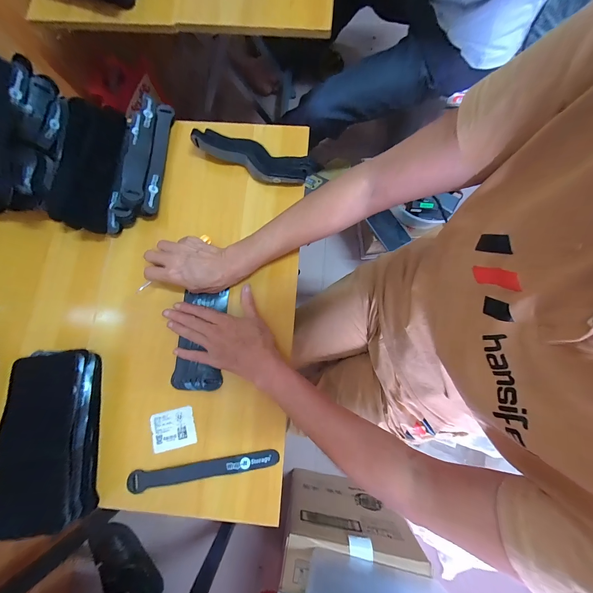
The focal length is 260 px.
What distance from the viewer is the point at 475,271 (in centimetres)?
23.3

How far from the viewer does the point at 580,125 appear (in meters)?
0.150

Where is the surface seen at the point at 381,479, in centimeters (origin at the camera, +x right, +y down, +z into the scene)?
(8.3, 17.8, 25.2)

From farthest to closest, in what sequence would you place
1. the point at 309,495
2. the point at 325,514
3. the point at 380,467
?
the point at 309,495 → the point at 325,514 → the point at 380,467

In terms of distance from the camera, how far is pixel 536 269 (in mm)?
184

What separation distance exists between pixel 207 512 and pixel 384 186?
449 mm

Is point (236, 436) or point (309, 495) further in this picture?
point (309, 495)

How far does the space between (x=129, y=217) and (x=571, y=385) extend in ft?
1.700

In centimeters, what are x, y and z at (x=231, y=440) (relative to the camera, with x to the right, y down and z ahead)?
(-8.9, 19.7, 35.4)

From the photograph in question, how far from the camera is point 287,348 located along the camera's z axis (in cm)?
36.5

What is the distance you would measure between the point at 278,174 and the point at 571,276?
14.14 inches

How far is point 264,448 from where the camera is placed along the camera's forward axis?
0.347 metres

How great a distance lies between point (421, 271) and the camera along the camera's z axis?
1.092ft

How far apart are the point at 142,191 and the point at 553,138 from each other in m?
0.459

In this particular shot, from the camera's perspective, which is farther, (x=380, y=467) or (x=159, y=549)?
(x=159, y=549)

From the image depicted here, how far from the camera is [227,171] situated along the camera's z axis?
44.8 cm

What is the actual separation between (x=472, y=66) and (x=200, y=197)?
71.6 centimetres

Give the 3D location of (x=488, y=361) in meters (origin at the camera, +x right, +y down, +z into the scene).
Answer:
(0.163, 0.055, 0.220)

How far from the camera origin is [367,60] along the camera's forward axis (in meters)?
0.675

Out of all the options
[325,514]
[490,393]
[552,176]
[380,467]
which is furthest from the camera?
[325,514]

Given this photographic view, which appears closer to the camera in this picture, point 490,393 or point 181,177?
point 490,393

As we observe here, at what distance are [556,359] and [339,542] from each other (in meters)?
0.567

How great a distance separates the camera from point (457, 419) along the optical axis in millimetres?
369
